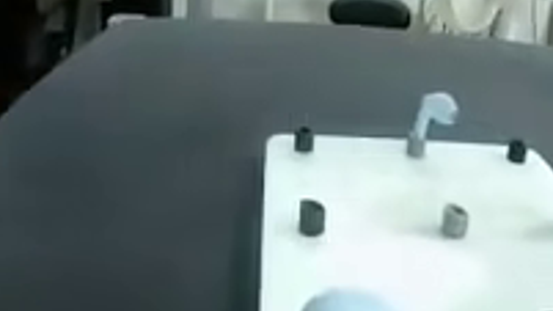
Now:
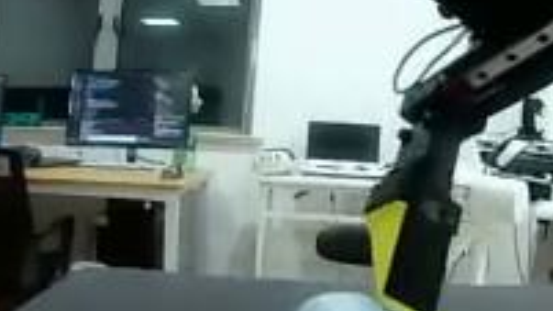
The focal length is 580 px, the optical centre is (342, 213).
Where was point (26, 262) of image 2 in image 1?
[30, 45]
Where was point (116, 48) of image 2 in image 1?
out of view
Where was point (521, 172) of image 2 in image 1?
out of view
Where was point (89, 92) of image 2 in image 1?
out of view
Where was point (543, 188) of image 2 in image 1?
out of view
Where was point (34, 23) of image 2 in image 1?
out of view
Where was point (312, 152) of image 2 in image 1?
out of view
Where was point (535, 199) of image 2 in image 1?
out of view
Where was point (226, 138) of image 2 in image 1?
out of view
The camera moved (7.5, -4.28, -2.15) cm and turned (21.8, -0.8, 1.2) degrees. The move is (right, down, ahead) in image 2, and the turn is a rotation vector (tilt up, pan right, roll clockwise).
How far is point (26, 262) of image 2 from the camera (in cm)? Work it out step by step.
In image 1: (30, 45)
Lens distortion: too large to triangulate
Depth by eye ≈ 160.4 cm
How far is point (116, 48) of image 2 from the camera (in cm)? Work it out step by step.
In image 1: out of view, so can't triangulate
Depth by eye ≈ 278.0 cm
